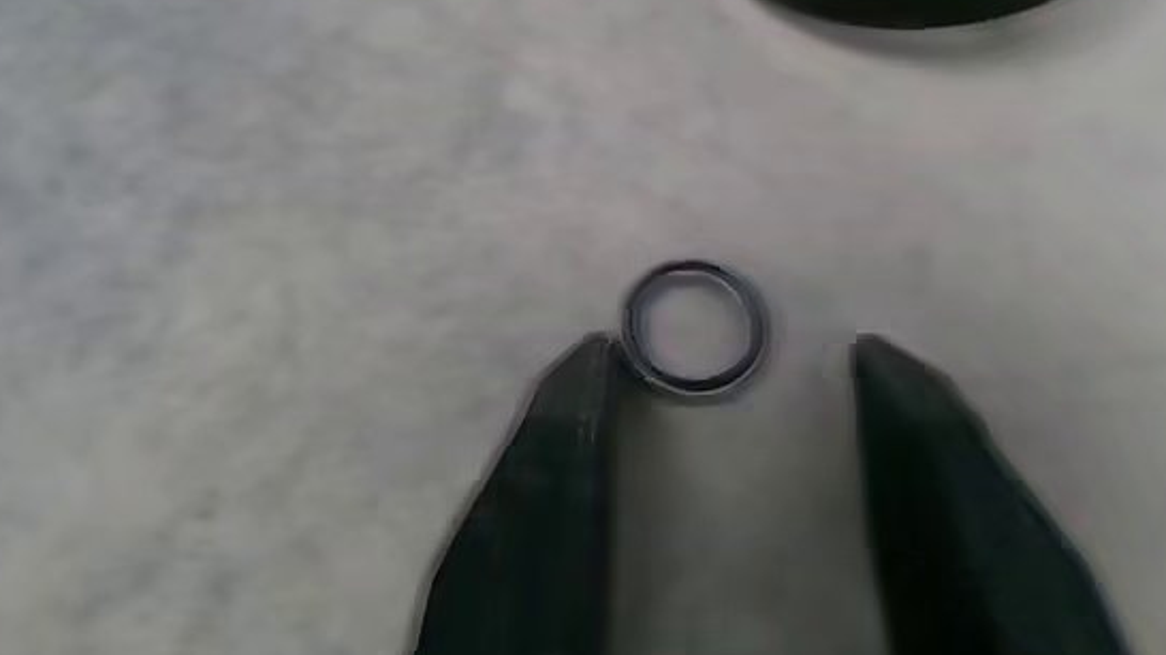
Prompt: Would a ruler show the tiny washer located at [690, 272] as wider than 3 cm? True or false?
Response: false

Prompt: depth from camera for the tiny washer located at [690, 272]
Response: 11.4 cm

